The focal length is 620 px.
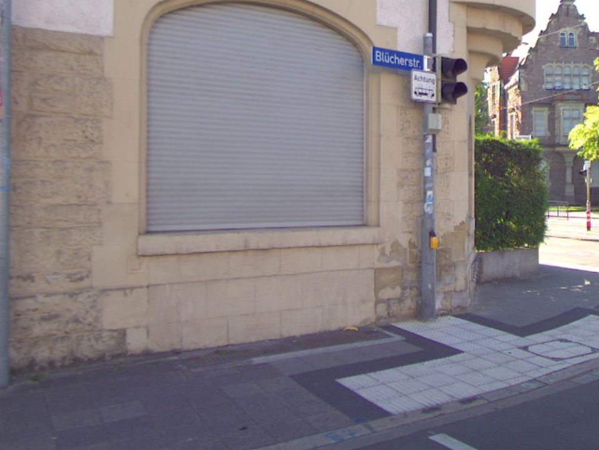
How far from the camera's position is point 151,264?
611cm

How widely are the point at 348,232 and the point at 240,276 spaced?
132 centimetres

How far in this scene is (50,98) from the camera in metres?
5.65

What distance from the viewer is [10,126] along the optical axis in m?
5.53

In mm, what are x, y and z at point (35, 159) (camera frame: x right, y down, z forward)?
(-2221, -550, 5628)

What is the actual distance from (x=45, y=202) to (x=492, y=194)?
22.8 feet

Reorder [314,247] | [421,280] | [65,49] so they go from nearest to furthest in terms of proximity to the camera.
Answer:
[65,49] → [314,247] → [421,280]

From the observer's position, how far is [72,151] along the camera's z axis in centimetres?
578

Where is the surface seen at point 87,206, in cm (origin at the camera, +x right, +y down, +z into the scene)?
(-186, -17, 584)

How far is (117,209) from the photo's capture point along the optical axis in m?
5.98

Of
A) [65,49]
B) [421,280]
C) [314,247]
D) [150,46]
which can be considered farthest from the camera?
[421,280]

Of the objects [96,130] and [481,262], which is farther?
[481,262]

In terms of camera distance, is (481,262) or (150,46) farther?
(481,262)

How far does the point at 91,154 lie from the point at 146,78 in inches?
35.0

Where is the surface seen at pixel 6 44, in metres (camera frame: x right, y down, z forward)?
(-2.41, -1.46, 5.47)

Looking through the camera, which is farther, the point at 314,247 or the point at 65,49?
the point at 314,247

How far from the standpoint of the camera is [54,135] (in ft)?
18.7

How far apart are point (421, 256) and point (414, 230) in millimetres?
314

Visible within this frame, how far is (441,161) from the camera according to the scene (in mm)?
7551

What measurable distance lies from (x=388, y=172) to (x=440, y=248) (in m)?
1.17

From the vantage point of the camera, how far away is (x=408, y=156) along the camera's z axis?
24.0 feet

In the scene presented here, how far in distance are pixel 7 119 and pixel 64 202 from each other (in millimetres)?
853

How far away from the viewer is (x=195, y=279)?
6.27m
